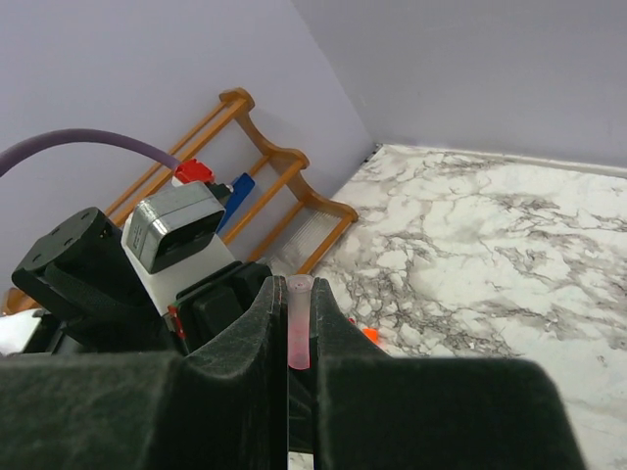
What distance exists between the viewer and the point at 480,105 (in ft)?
2.026

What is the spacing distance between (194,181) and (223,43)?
2.000 ft

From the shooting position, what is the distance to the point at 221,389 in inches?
1.76

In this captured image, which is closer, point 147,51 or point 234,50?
point 147,51

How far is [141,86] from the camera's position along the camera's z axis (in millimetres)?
653

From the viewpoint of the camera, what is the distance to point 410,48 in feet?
2.071

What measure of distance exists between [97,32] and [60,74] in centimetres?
8.9

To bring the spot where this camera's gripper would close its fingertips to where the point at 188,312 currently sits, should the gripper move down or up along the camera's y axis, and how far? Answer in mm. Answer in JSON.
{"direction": "down", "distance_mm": 21}

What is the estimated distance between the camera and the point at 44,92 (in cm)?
58.6

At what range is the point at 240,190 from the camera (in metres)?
0.718

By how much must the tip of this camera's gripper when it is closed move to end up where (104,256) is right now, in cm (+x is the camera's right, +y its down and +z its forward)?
(-13.2, -0.8, 9.9)

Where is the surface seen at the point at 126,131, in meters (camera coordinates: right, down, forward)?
(-0.329, -0.184, 0.661)

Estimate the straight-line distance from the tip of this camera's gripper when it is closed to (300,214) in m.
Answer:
0.710

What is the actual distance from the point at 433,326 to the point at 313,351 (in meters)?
0.465

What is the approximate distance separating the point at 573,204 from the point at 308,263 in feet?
1.383

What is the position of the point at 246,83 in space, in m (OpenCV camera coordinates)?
(-0.137, -0.301, 0.747)

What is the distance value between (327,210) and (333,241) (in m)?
0.102

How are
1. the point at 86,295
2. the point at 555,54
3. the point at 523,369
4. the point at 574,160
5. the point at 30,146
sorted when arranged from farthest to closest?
the point at 574,160 → the point at 555,54 → the point at 86,295 → the point at 30,146 → the point at 523,369

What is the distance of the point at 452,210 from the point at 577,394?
33.0 cm

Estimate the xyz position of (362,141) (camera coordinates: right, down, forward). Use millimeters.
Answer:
(112, -233, 930)

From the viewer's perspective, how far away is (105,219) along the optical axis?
247 mm

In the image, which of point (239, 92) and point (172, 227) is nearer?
point (172, 227)

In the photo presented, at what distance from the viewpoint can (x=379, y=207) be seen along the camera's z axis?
74.4 cm

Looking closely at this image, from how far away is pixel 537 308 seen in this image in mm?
450

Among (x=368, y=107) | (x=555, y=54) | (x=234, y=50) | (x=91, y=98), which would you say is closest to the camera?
(x=555, y=54)

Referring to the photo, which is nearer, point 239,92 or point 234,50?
point 239,92

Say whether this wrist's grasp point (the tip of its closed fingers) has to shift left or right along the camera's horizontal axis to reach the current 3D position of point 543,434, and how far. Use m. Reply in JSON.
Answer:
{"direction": "right", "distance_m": 0.023}
